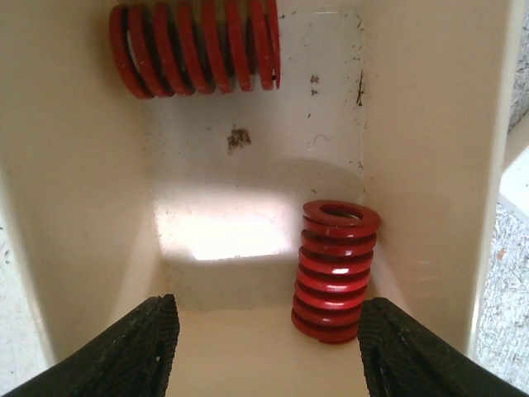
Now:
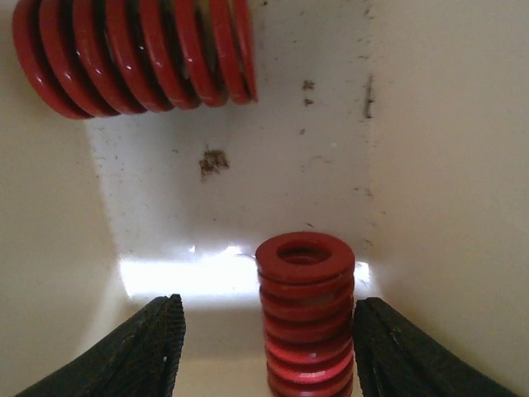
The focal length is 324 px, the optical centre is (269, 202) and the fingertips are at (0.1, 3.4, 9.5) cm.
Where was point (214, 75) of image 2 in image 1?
[250, 67]
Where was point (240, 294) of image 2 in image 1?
[256, 251]
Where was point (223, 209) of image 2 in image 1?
[245, 178]
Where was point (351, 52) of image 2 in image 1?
[347, 55]
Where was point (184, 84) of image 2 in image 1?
[228, 73]
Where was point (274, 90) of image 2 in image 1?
[288, 82]
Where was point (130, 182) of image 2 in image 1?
[170, 154]
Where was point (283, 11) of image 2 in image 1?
[296, 23]
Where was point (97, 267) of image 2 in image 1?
[138, 227]
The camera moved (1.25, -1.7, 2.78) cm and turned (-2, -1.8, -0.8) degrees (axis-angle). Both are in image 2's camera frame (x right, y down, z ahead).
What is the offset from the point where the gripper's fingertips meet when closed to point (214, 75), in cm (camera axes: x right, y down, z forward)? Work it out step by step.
In image 1: (250, 67)
Lens distortion: small
Without the rotation = (250, 67) rotated by (2, 1.8, 0.8) degrees = (262, 54)
Parallax in x = 262 − 214 = 48 px
Pixels from centre = 262 − 269 = -7 px
Depth = (focal length × move right − pixels from centre × move ahead) / parallax = (324 × 1.25 − (-7) × 2.78) / 48 = (405 − (-19.46)) / 48 = 424.46 / 48 = 8.8 cm
Right of the camera = (x − centre x) × depth / focal length = (214 − 269) × 8.8 / 324 = -1.5 cm
Down from the camera = (y − centre y) × depth / focal length = (75 − 202) × 8.8 / 324 = -3.4 cm
From the fingertips = (right, down, depth) − fingertips = (-1.5, -3.4, 8.8) − (0.1, 3.4, 9.5) = (-1.6, -6.8, -0.7) cm
Between the fingers? no
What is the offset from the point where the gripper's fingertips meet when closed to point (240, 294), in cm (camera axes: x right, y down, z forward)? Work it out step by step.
In image 1: (256, 251)
Lens distortion: small
Without the rotation = (256, 251) rotated by (2, 1.8, 0.8) degrees = (266, 239)
Parallax in y = 239 − 294 = -55 px
Pixels from centre = 239 − 202 = 37 px
Depth = (focal length × move down − pixels from centre × move ahead) / parallax = (324 × (-1.7) − 37 × 2.78) / (-55) = (-550.8 − 102.86) / (-55) = -653.66 / (-55) = 11.9 cm
Right of the camera = (x − centre x) × depth / focal length = (240 − 269) × 11.9 / 324 = -1.1 cm
Down from the camera = (y − centre y) × depth / focal length = (294 − 202) × 11.9 / 324 = 3.4 cm
From the fingertips = (right, down, depth) − fingertips = (-1.1, 3.4, 11.9) − (0.1, 3.4, 9.5) = (-1.2, 0.0, 2.4) cm
Between the fingers? no
